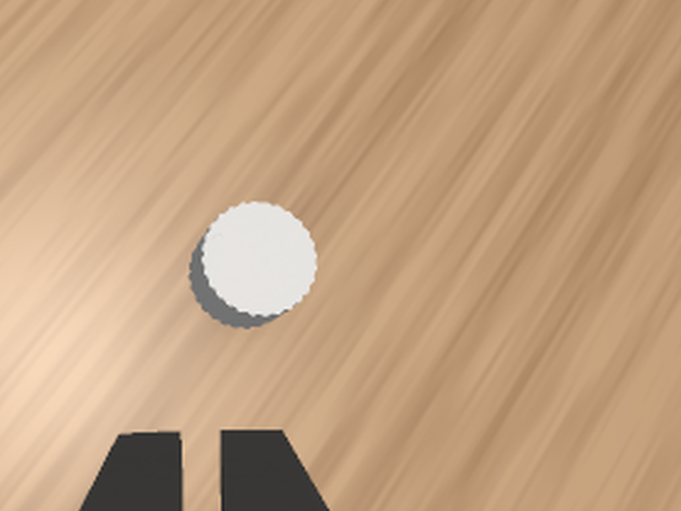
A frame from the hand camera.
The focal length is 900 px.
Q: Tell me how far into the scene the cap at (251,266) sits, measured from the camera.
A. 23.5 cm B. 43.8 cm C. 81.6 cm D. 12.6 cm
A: D.
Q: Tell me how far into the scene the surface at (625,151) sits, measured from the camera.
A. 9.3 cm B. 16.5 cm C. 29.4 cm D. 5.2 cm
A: B.
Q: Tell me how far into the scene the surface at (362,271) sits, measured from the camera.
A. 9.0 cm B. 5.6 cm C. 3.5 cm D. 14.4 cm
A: D.
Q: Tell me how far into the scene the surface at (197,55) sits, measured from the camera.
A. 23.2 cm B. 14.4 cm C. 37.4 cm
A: B.
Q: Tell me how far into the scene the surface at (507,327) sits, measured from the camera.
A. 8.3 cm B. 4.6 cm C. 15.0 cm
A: C.
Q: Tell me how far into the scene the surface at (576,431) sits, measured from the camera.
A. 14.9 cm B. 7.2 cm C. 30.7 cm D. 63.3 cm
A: A.
